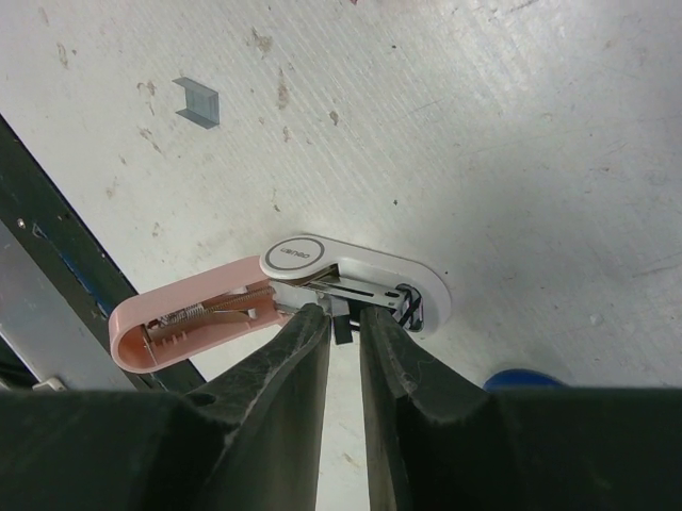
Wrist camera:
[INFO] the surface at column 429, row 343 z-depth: 17 centimetres
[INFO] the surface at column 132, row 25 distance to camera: 17 centimetres
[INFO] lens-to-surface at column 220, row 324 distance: 16 centimetres
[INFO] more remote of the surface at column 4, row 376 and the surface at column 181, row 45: the surface at column 4, row 376
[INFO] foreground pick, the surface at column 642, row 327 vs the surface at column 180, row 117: the surface at column 642, row 327
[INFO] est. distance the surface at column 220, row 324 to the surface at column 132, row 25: 12 centimetres
